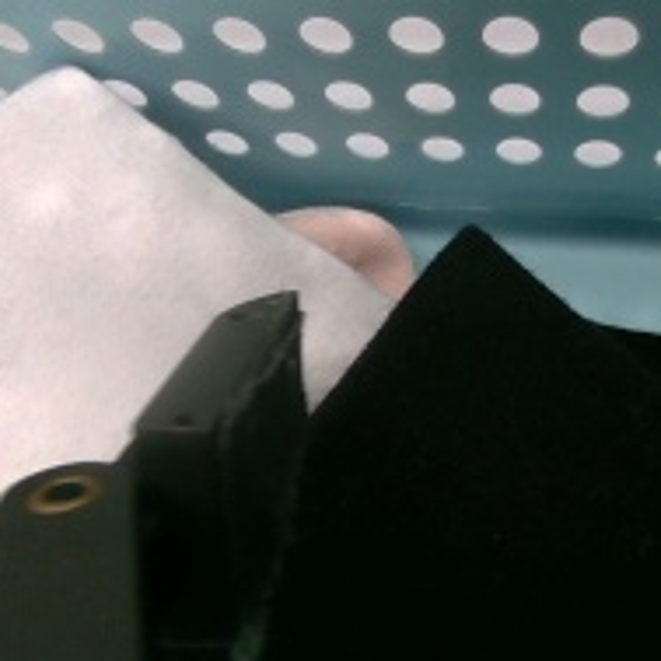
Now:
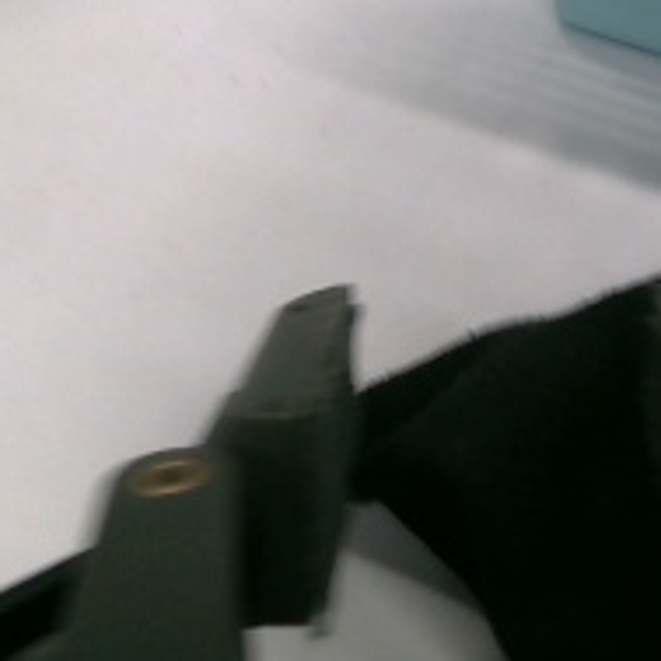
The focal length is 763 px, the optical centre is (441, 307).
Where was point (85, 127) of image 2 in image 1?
out of view
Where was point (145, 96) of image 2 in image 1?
out of view
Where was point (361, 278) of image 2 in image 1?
out of view
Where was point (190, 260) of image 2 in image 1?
out of view
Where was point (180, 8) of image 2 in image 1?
out of view
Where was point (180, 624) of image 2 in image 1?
on the gripper
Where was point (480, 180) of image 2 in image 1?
out of view
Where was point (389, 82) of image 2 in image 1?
out of view
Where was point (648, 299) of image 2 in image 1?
on the gripper
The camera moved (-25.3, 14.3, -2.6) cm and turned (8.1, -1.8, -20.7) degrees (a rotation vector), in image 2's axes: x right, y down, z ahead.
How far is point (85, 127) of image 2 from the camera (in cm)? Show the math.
Match in image 1: out of view, so can't triangulate
Estimated depth ≈ 14.4 cm
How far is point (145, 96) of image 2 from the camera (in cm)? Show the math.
Match in image 1: out of view, so can't triangulate
Estimated depth ≈ 14.8 cm
